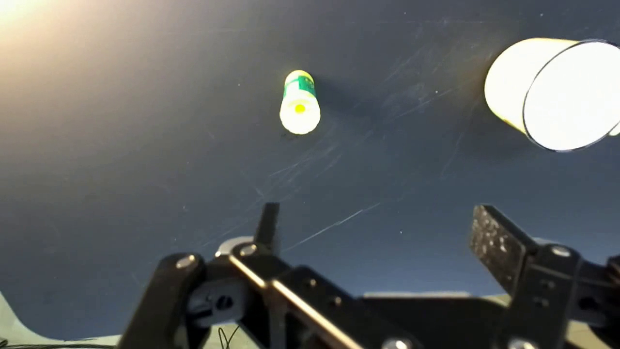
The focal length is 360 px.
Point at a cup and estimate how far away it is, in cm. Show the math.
Pixel: (552, 84)
Opposite edges: (552, 39), (552, 150)
Size in pixels = 150 - 39 = 111 px
Actual size ≈ 9.9 cm
Distance = focal length × actual size / size in pixels = 360 × 9.9 / 111 = 32.1 cm
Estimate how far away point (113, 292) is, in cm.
49.2
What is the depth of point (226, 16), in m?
0.349
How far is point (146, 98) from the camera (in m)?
0.380
